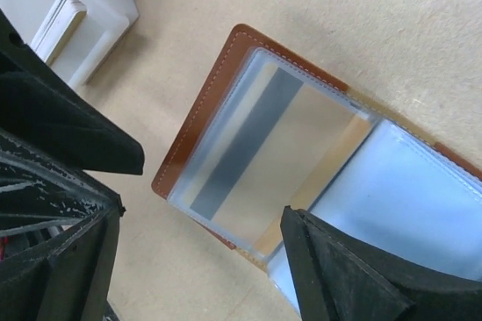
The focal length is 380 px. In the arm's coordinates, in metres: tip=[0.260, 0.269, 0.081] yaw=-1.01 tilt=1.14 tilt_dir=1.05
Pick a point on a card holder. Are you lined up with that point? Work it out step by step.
Card holder: at (288, 141)
Going straight down, the gripper lands at: (267, 195)
Gap right in the picture ≈ 0.014 m
Gap up in the picture ≈ 0.023 m
Picture right, in the arm's axes = (cos(yaw), sin(yaw)) = (cos(-1.01), sin(-1.01)) = (0.532, -0.847)
Picture up, in the arm's axes = (-sin(yaw), cos(yaw)) = (0.847, 0.532)
Move = gap right · picture right + gap up · picture up = 0.014 · (0.532, -0.847) + 0.023 · (0.847, 0.532) = (0.027, 0.000) m
Target = tip + move = (0.260, 0.269) + (0.027, 0.000) = (0.287, 0.269) m
Length of the move = √(0.027² + 0.000²) = 0.027 m
Lined up (within 0.02 m)? 0.027 ≥ 0.02, so no
